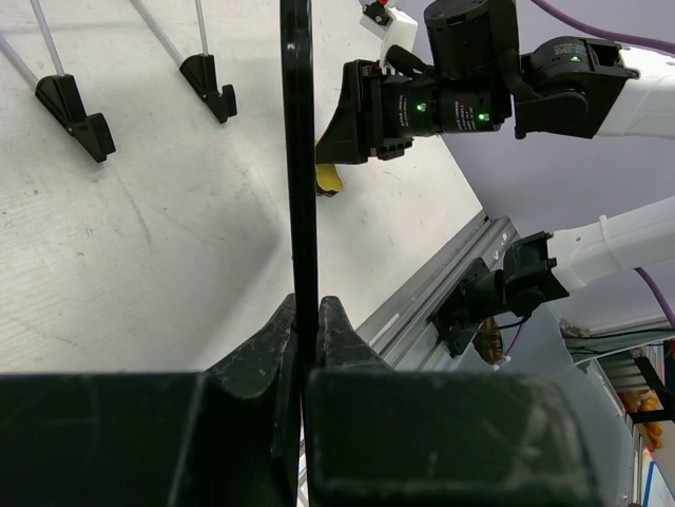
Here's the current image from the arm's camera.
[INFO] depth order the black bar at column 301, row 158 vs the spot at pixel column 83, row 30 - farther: The spot at pixel column 83, row 30
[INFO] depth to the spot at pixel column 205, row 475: 44 mm
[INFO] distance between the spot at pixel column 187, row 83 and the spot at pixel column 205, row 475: 463 mm
